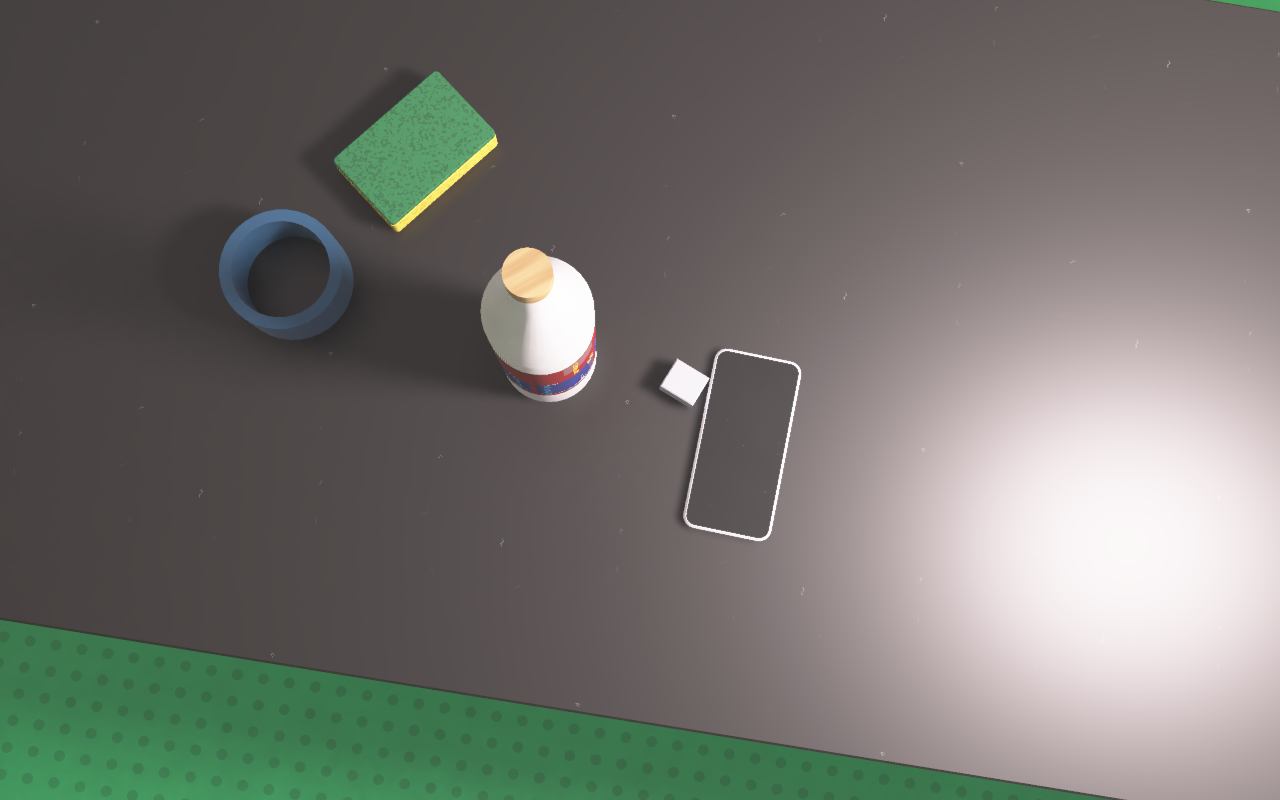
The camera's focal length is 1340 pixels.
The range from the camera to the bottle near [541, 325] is 33.5 in.
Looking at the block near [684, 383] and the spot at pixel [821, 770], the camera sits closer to the block near [684, 383].
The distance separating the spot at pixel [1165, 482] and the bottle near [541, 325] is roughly 21.6 in.
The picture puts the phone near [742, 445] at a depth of 42.0 in.
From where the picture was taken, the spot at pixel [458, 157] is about 42.2 in away.
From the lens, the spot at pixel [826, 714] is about 41.4 in away.
